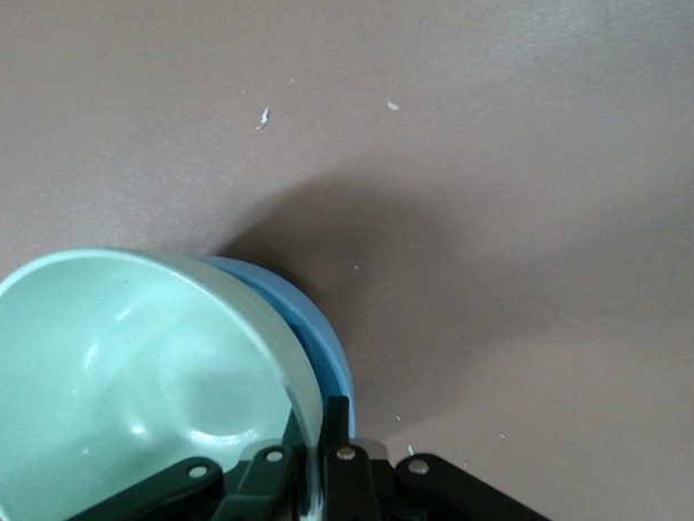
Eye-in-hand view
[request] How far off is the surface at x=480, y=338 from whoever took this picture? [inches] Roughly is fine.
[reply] ~8 inches.
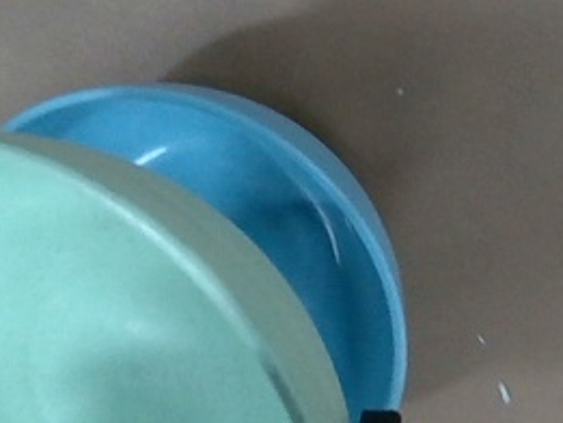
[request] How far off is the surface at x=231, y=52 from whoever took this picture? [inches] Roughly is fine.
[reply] ~10 inches.
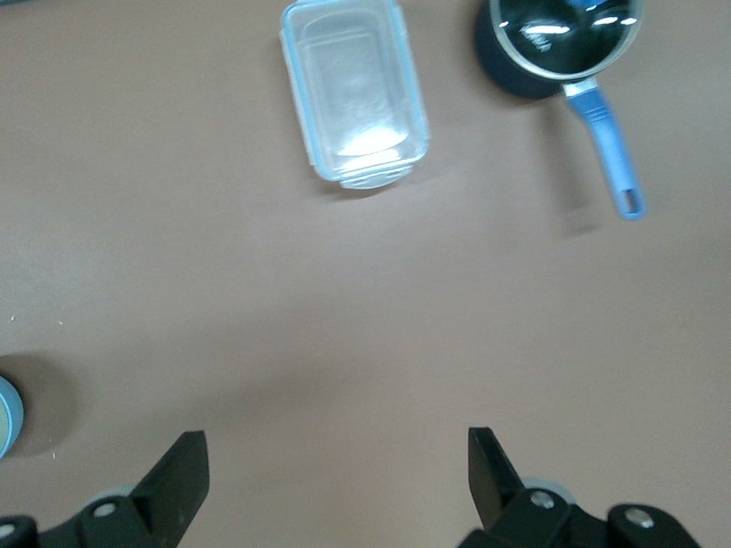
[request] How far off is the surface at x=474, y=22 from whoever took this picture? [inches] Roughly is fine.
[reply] ~23 inches.
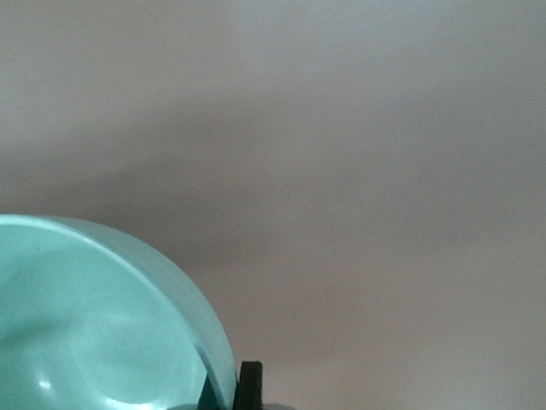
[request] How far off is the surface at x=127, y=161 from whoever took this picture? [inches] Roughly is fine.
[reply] ~15 inches.
